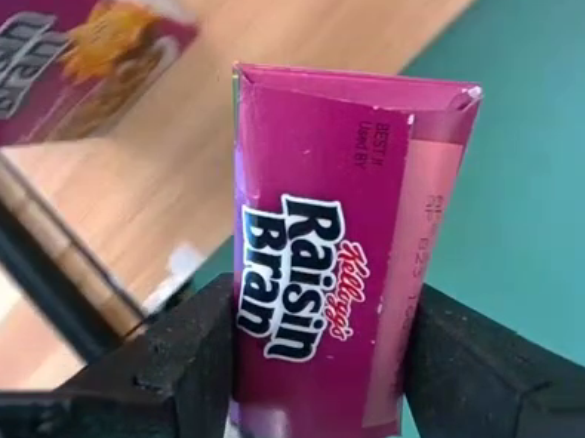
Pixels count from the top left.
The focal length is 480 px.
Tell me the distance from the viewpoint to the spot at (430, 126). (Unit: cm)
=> Close to 7.5 centimeters.
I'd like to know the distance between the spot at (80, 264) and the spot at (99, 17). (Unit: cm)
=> Straight line: 20.1 centimeters.
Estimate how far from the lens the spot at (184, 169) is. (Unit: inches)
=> 8.9 inches, roughly.
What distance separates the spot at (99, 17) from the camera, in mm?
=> Its depth is about 147 millimeters.
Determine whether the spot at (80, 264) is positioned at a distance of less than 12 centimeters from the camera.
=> no
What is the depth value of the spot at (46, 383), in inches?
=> That's 13.3 inches.
